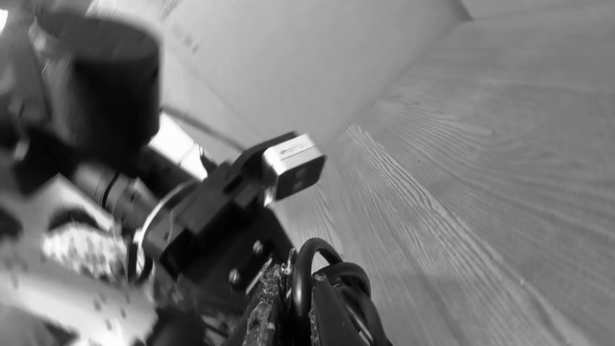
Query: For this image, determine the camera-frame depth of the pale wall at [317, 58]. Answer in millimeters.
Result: 843 millimeters
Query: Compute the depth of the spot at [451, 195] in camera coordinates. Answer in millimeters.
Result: 413 millimeters
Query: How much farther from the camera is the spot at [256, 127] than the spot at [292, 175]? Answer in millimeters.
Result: 660 millimeters
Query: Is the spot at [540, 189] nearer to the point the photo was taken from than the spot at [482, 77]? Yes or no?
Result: yes
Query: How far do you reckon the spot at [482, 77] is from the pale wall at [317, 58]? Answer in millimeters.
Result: 427 millimeters
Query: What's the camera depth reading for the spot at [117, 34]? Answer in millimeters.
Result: 163 millimeters
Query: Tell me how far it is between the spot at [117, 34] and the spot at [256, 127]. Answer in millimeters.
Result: 721 millimeters
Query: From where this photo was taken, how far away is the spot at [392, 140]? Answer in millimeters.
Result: 643 millimeters
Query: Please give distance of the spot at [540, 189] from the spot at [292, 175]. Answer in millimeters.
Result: 276 millimeters
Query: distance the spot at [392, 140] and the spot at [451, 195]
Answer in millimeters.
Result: 249 millimeters
